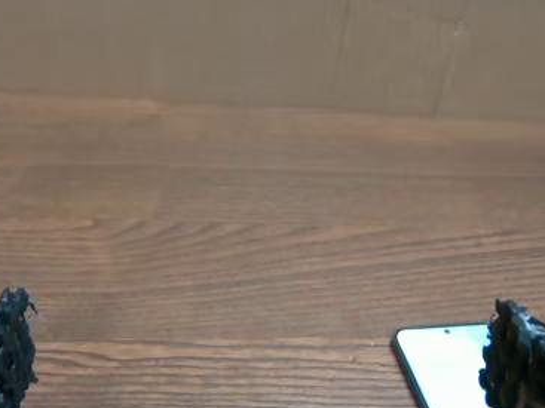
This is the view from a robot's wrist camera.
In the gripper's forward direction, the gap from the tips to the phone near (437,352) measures 14.5 centimetres.
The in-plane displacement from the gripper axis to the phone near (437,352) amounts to 10.7 centimetres to the right and 16.6 centimetres down.
